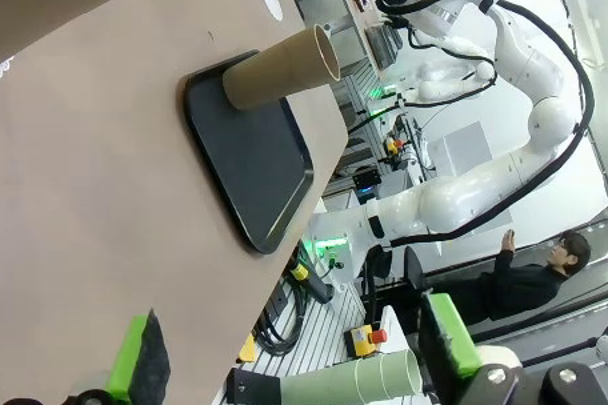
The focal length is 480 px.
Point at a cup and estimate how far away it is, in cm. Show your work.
Pixel: (300, 63)
Edges: (224, 86), (333, 50)
Size in pixels = sqrt((333 - 224)**2 + (86 - 50)**2) = 115 px
Actual size ~ 16.8 cm
Distance from the camera = focal length * actual size / size in pixels = 480 * 16.8 / 115 = 70.1 cm
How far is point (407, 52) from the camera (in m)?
2.93
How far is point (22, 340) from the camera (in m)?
0.28
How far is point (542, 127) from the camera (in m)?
1.03
